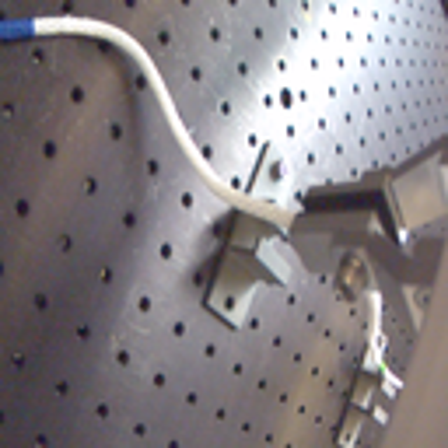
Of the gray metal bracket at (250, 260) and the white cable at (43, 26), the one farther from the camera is the gray metal bracket.
